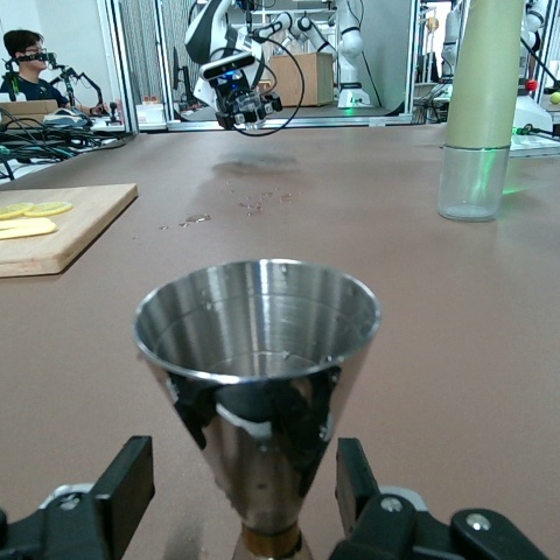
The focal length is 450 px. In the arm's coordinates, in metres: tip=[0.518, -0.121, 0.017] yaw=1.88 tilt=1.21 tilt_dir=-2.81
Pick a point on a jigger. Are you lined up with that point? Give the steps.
Jigger: at (252, 344)
Spot straight below the gripper: (252, 516)
Gap right in the picture ≈ 0.009 m
Gap up in the picture ≈ -0.028 m, ignoring height (the point only appears above the landing spot because of the viewpoint)
Picture right, in the arm's axes = (cos(yaw), sin(yaw)) = (cos(1.88), sin(1.88)) = (-0.304, 0.953)
Picture up, in the arm's axes = (-sin(yaw), cos(yaw)) = (-0.953, -0.304)
Move = gap right × picture right + gap up × picture up = 0.009 × (-0.304, 0.953) + (-0.028) × (-0.953, -0.304) = (0.024, 0.017) m
Goal = tip + move = (0.518, -0.121) + (0.024, 0.017) = (0.542, -0.104) m
Length of the move = √(0.024² + 0.017²) = 0.029 m
Lined up (within 0.02 m)? 0.029 ≥ 0.02, so no
